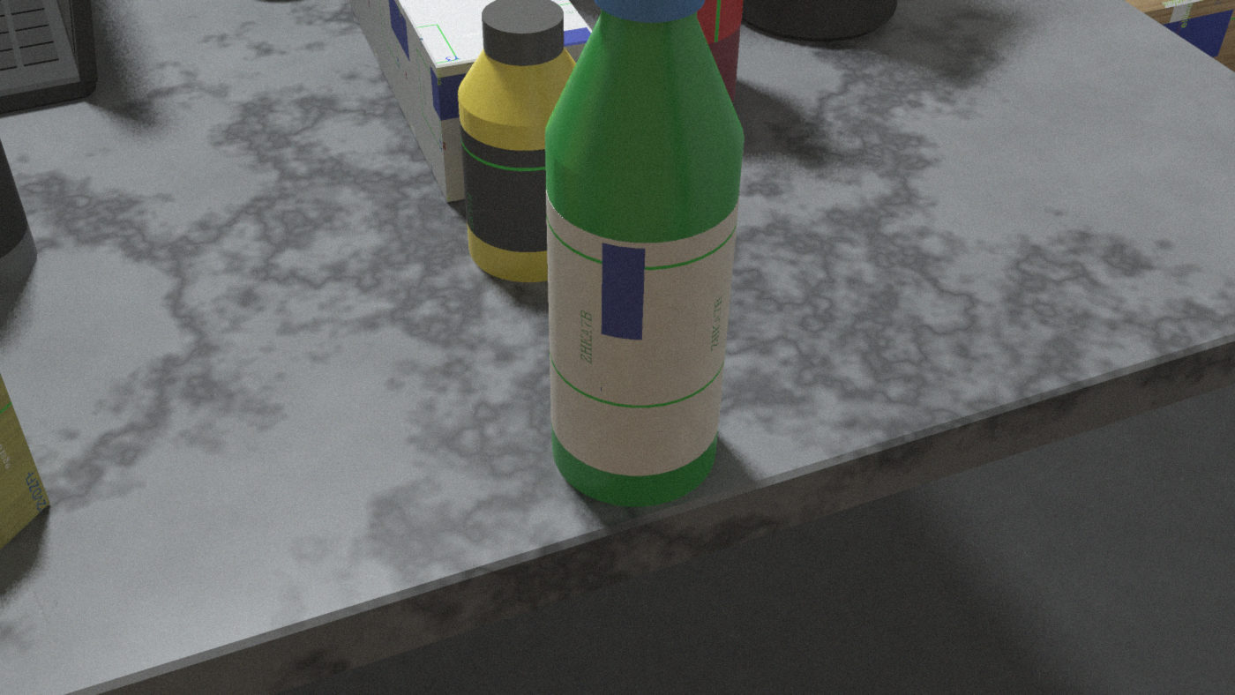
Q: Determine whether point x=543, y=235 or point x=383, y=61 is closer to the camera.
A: Point x=543, y=235
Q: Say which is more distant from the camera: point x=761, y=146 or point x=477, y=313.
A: Point x=761, y=146
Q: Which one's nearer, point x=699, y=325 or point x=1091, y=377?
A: Point x=699, y=325
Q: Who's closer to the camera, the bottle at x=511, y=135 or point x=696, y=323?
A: Point x=696, y=323
